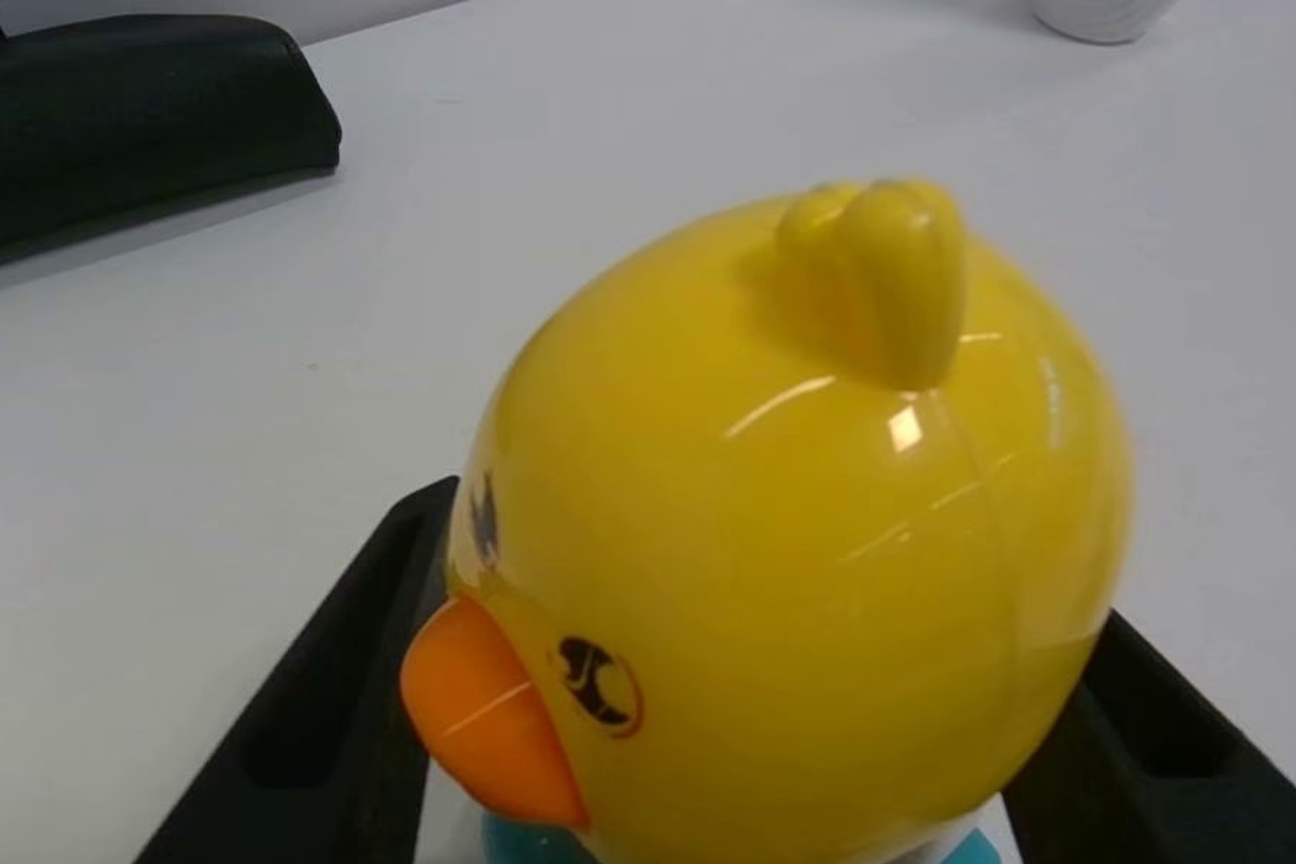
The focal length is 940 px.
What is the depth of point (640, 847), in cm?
7.2
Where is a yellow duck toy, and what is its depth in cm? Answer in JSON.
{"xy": [792, 518], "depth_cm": 6.1}
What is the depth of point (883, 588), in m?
0.061
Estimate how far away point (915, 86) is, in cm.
29.7
